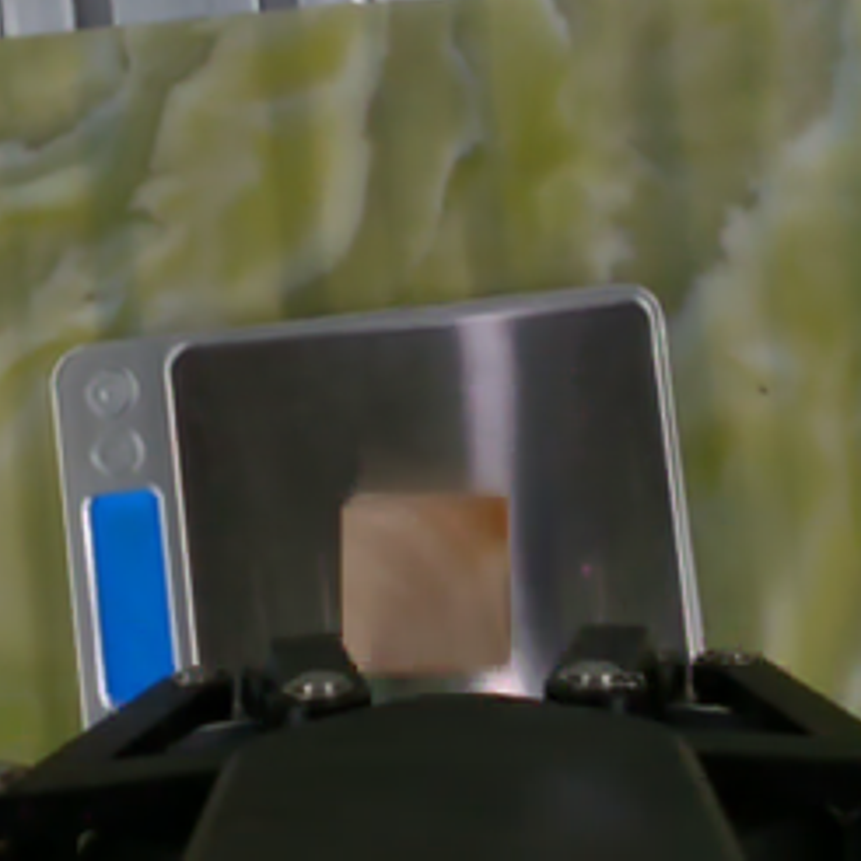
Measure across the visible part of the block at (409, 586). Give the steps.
Actual size ≈ 3.1 cm
Edges: (341, 586), (509, 586)
Size in pixels = 509 − 341 = 168 px
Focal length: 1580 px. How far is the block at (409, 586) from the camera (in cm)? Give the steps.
Depth = focal length × actual size / size in pixels = 1580 × 3.1 / 168 = 29.2 cm
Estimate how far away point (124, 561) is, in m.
0.324
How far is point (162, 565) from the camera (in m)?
0.323
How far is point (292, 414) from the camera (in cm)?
32.1
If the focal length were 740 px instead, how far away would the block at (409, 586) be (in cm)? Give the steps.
Depth = focal length × actual size / size in pixels = 740 × 3.1 / 168 = 13.7 cm
